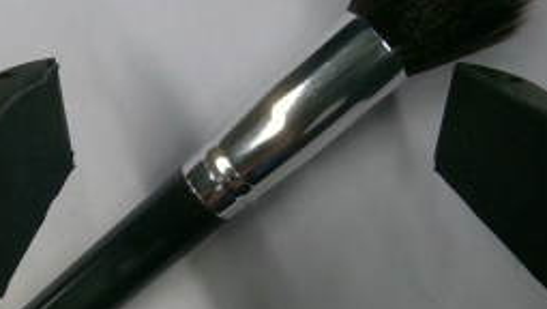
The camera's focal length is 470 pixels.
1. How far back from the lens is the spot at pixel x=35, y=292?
5.0 in.
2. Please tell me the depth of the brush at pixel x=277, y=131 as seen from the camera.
4.0 in.
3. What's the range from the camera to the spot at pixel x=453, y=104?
3.7 in.
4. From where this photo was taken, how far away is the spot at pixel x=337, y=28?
3.9 in.
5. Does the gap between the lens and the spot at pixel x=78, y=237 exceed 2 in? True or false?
True.
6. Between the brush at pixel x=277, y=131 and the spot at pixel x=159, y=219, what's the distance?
1.3 in.
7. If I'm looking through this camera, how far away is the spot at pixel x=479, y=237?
4.6 in.
